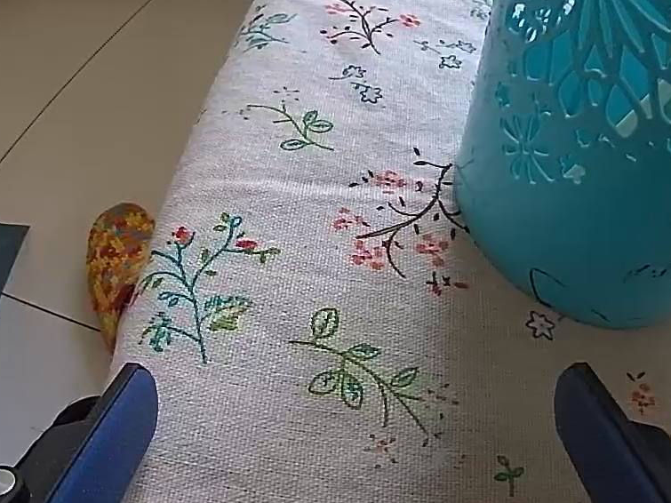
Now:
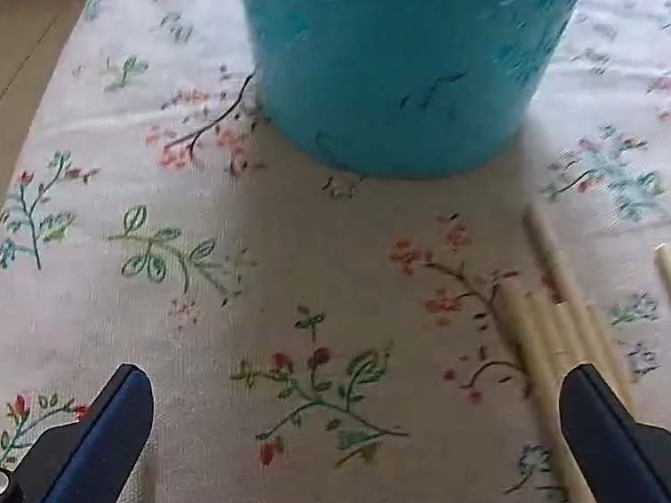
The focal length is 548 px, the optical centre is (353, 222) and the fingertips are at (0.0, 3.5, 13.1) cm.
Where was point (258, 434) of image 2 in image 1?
out of view
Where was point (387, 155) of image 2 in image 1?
[597, 304]
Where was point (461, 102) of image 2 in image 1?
out of view
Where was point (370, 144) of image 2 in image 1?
[587, 292]
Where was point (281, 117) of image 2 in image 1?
[491, 236]
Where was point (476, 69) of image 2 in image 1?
out of view
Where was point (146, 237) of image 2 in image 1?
[339, 350]
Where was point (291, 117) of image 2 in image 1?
[508, 243]
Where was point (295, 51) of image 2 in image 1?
[553, 187]
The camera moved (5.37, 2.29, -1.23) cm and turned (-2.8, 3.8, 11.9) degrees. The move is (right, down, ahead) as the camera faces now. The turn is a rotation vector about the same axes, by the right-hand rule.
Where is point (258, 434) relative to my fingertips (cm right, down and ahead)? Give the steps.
Same point in image 1: out of view, so can't triangulate
Depth by eye ~ 12.1 cm
Right of the camera ~ -2.2 cm
Down from the camera ~ 5.0 cm
Offset = (right, down, depth) - fingertips = (-2.2, 5.0, 12.1) - (0.0, 3.5, 13.1) = (-2.2, 1.5, -1.0) cm
Between the fingers? maybe
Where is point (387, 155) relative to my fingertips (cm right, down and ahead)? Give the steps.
Same point in image 1: (597, 304)
Lens distortion: too large to triangulate
Depth by eye ~ 16.4 cm
Right of the camera = (x - centre x) * depth / focal length = (387 - 353) * 16.4 / 548 = 1.0 cm
Down from the camera = (y - centre y) * depth / focal length = (155 - 222) * 16.4 / 548 = -2.0 cm
Offset = (right, down, depth) - fingertips = (1.0, -2.0, 16.4) - (0.0, 3.5, 13.1) = (1.0, -5.5, 3.3) cm
Between the fingers? no
